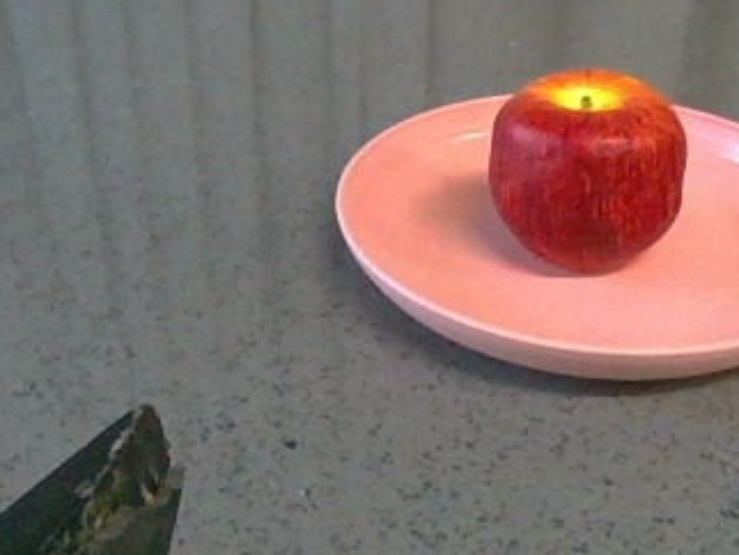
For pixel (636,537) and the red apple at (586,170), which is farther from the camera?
the red apple at (586,170)
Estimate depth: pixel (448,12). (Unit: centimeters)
64.6 centimeters
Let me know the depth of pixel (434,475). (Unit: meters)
0.258 meters
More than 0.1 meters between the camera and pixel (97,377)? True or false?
true
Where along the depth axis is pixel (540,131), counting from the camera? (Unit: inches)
11.9 inches
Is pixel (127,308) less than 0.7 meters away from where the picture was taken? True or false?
true
